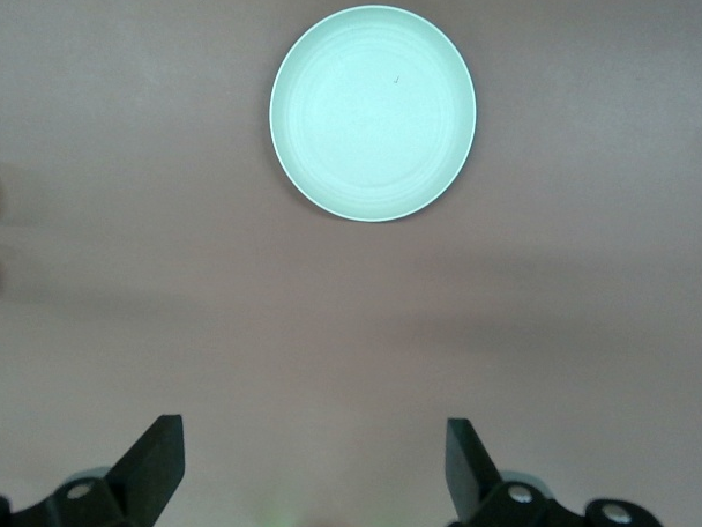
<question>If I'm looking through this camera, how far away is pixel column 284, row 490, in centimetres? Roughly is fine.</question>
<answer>Estimated at 64 centimetres.</answer>
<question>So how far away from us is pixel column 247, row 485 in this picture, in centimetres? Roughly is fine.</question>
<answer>Depth: 64 centimetres.</answer>
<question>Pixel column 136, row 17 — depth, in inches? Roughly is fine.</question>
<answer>Depth: 19 inches.</answer>
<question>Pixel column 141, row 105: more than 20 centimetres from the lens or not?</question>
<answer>Yes.</answer>
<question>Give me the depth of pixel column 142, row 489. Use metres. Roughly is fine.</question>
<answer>The depth is 0.12 metres.</answer>
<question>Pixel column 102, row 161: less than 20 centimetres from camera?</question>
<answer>No.</answer>
